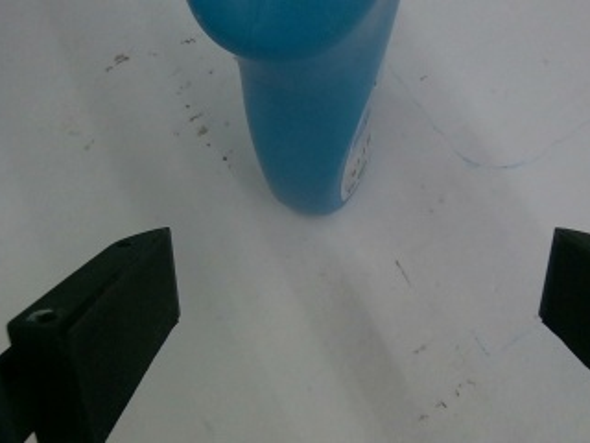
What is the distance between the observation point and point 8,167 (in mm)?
247

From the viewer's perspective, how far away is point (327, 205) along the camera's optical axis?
200 mm

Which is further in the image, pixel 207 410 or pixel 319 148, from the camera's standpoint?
pixel 207 410

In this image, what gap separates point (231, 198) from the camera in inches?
9.04

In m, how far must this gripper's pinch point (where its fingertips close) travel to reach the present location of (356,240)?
0.107

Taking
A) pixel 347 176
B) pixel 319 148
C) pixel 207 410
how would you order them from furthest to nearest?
pixel 207 410 → pixel 347 176 → pixel 319 148

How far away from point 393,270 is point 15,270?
20.9 centimetres

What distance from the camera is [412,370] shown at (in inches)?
7.85

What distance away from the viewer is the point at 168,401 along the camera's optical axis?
208 millimetres

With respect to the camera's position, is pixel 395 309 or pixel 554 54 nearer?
pixel 395 309

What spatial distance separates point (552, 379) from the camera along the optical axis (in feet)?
0.628

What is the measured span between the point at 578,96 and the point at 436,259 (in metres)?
0.131

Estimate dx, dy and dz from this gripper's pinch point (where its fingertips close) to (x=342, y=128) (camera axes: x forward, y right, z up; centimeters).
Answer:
(2.6, 0.0, 3.8)

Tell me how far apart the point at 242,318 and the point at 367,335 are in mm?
66

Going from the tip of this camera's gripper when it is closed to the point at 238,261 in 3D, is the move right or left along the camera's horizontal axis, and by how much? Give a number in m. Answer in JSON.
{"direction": "left", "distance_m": 0.047}

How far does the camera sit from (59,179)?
0.242 meters

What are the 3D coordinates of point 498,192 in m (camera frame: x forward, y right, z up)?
(0.215, 0.114, 0.016)

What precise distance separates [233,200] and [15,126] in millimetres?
144

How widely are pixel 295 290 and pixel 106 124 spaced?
0.152 metres

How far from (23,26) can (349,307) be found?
0.895 ft

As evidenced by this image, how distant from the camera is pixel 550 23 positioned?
23.6 centimetres

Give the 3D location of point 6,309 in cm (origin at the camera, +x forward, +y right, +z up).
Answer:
(22.8, -15.6, -4.8)

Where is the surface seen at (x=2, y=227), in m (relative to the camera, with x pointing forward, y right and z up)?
(0.239, -0.166, -0.004)

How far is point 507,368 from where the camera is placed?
19.5cm

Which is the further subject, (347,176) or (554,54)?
(554,54)

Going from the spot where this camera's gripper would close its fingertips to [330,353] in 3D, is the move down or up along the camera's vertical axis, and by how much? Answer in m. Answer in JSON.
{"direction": "down", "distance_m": 0.062}

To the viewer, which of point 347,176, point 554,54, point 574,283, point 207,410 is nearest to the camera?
point 574,283
